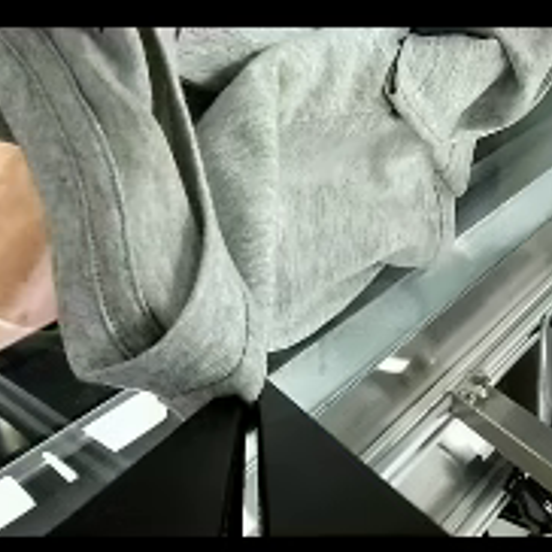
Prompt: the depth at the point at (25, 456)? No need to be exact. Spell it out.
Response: twenty-seven centimetres

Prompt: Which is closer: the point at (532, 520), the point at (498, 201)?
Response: the point at (498, 201)

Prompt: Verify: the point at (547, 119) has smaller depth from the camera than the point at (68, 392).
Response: no

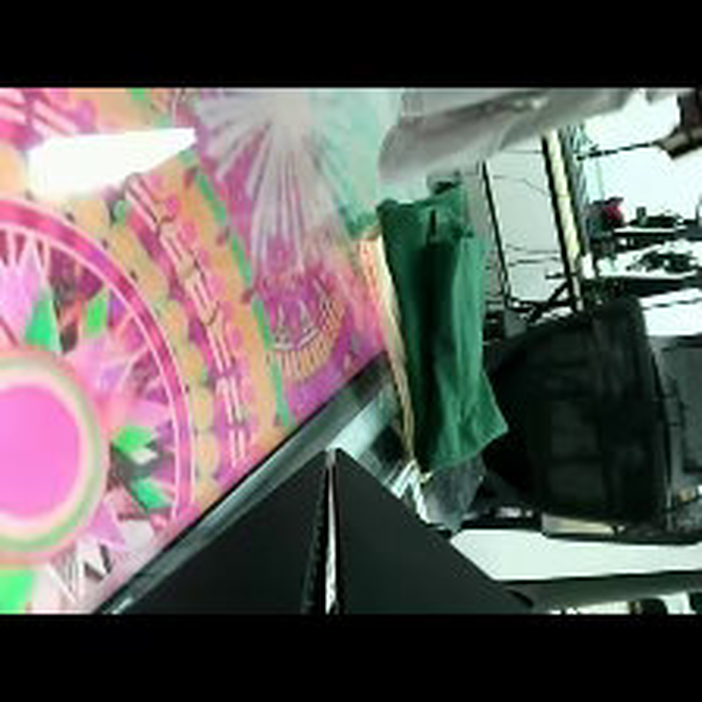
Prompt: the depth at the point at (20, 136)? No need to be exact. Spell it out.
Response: forty-seven centimetres

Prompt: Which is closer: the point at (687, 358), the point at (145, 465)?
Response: the point at (145, 465)

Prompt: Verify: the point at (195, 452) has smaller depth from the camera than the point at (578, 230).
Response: yes

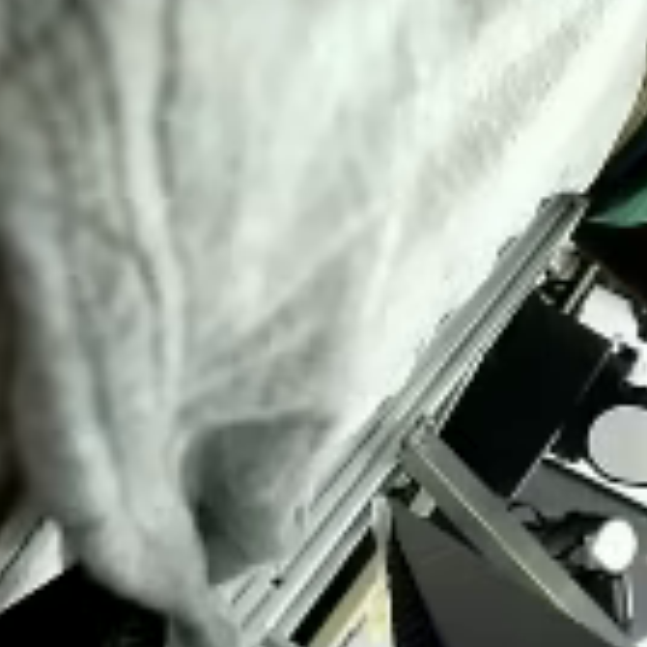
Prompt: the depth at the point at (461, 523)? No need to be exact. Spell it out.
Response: sixty-five centimetres

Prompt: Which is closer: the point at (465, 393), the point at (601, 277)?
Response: the point at (465, 393)

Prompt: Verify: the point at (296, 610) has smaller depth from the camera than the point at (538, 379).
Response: yes

